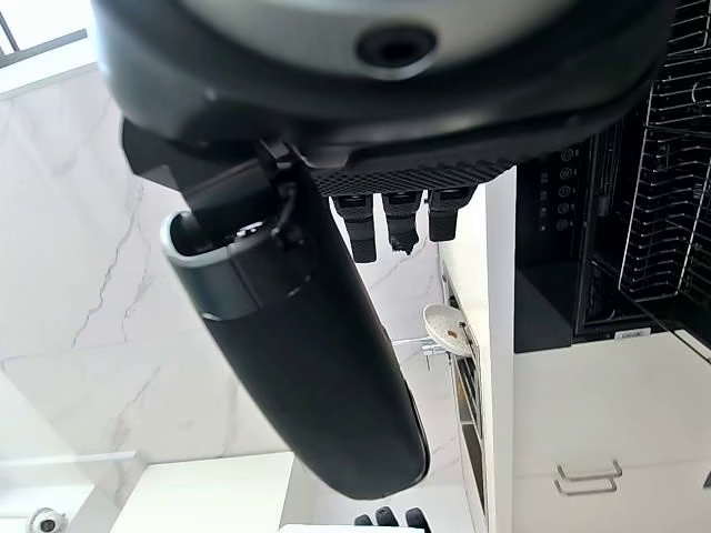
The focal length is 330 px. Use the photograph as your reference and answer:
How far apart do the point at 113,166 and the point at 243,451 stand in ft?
3.667

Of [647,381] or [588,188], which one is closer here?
[588,188]

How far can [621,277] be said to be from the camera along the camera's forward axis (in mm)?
527

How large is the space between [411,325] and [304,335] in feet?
3.868

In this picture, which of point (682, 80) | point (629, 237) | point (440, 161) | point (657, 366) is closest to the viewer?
point (440, 161)

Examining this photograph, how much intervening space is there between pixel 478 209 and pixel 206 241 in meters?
0.459

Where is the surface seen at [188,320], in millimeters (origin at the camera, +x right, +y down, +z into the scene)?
(-556, 148, 1106)

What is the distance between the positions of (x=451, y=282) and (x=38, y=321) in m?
1.380

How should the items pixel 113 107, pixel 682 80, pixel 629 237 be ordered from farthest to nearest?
pixel 113 107 → pixel 629 237 → pixel 682 80

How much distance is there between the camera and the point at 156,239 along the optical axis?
99.8 cm

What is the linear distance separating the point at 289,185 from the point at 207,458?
163.7 centimetres

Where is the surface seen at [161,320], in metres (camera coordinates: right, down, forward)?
(-0.646, 0.148, 1.110)

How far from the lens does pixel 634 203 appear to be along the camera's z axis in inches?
18.69

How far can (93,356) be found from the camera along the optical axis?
1.185 metres

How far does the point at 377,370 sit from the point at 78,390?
1.636 metres

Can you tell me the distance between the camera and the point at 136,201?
95.2cm

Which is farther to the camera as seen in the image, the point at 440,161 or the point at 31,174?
the point at 31,174

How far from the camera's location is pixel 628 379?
2.036 feet

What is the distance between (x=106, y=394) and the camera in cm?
125.8

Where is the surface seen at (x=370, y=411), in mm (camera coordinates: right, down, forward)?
(4, 36, 88)

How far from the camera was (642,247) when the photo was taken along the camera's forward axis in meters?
0.503

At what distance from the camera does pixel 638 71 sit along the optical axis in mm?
50

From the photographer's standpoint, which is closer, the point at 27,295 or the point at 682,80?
the point at 682,80
